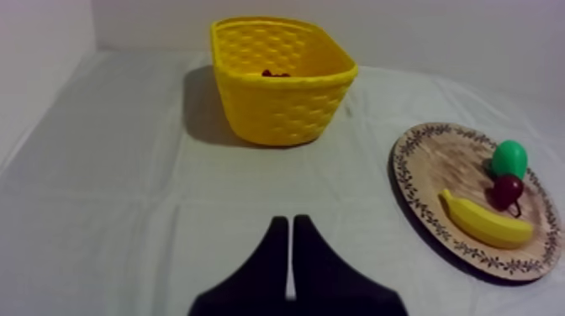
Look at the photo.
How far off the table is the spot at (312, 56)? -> 6.5 centimetres.
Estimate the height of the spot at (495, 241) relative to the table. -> 1.6 centimetres.
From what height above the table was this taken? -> 28.4 centimetres.
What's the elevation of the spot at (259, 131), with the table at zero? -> 3.1 centimetres.
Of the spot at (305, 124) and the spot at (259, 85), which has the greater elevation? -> The spot at (259, 85).
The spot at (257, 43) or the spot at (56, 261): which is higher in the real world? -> The spot at (257, 43).
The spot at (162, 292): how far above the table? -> 0.0 centimetres.
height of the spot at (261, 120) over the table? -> 5.1 centimetres.
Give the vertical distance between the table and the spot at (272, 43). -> 6.8 centimetres.
